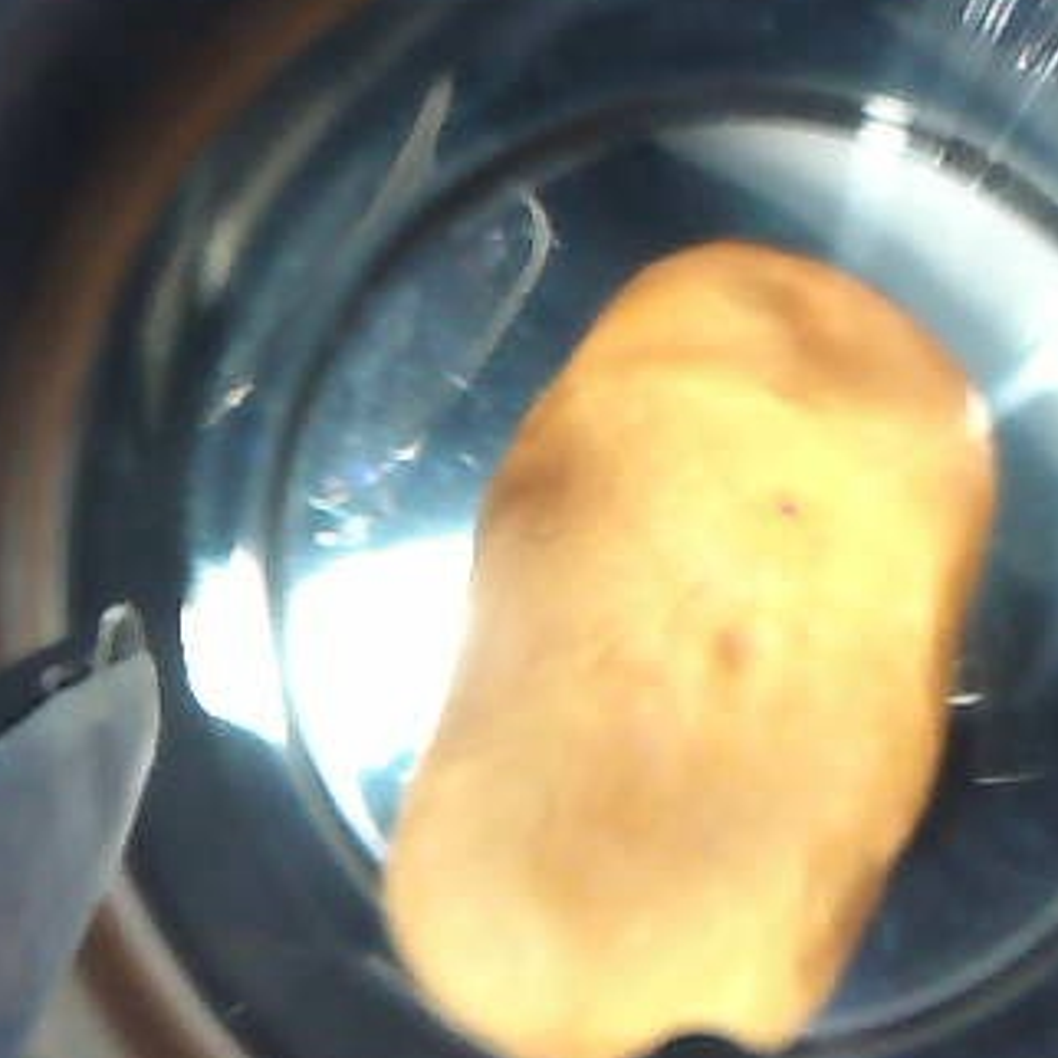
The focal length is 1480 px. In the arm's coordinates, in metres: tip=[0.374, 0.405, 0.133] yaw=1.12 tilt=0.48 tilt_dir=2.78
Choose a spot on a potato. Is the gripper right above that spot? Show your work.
Potato: at (698, 652)
Spot straight below the gripper: (680, 641)
Offset right in the image ≈ 0.002 m
Offset up in the image ≈ -0.001 m
Image right, in the arm's axes = (cos(yaw), sin(yaw)) = (cos(1.12), sin(1.12)) = (0.436, 0.900)
Image up, in the arm's axes = (-sin(yaw), cos(yaw)) = (-0.900, 0.436)
Move = offset right × image right + offset up × image up = 0.002 × (0.436, 0.900) + (-0.001) × (-0.900, 0.436) = (0.002, 0.001) m
New position = tip + move = (0.374, 0.405) + (0.002, 0.001) = (0.376, 0.406) m
Distance to move = √(0.002² + 0.001²) = 0.002 m
Lined up (within 0.02 m)? 0.002 < 0.02, so yes
